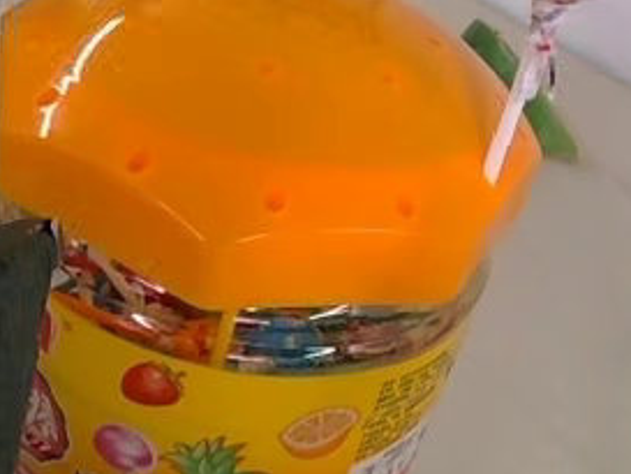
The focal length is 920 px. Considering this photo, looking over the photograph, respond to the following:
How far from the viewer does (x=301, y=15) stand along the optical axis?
8.68 inches

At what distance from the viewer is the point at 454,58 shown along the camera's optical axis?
0.777 feet

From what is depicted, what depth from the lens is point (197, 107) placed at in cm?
19.6

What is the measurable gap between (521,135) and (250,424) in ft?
0.319

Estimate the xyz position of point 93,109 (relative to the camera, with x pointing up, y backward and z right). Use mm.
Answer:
(28, -197, -48)

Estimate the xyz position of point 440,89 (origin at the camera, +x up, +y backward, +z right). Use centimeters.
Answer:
(3.6, -22.0, 3.0)

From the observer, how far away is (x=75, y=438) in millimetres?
236

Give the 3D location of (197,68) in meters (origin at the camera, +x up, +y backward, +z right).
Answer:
(0.038, -0.203, -0.026)

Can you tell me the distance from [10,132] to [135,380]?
0.207 ft

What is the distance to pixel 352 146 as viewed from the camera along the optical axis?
19.6 centimetres

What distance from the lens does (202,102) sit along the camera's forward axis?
7.74 inches

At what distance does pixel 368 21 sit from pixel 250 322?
83 millimetres

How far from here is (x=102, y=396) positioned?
0.222 metres

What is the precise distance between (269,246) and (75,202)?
0.043m

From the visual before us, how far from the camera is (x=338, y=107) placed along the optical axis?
20.1cm

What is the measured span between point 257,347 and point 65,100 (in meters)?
0.069

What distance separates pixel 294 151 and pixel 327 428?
0.245ft

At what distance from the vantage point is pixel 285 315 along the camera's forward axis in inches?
7.85
